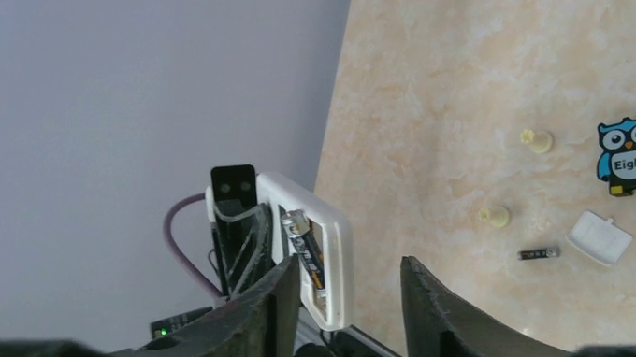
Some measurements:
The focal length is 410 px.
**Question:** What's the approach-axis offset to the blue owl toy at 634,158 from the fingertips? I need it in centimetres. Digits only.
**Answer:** 17.9

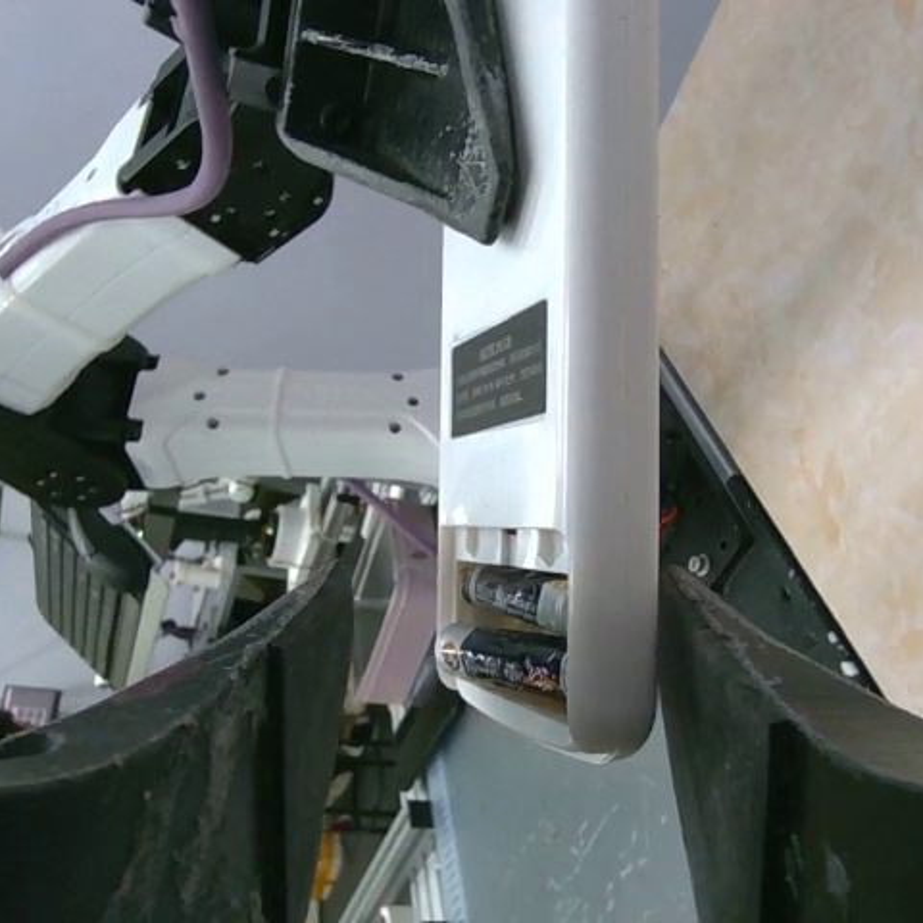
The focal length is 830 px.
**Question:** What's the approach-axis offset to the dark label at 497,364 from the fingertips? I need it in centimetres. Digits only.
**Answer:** 2.0

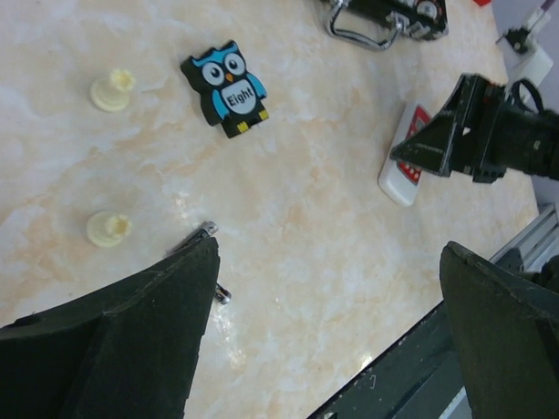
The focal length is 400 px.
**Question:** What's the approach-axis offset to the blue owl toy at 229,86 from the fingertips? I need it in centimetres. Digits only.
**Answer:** 19.2

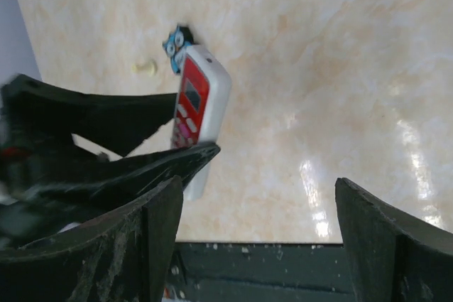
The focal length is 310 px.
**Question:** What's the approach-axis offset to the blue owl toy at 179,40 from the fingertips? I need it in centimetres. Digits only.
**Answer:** 31.0

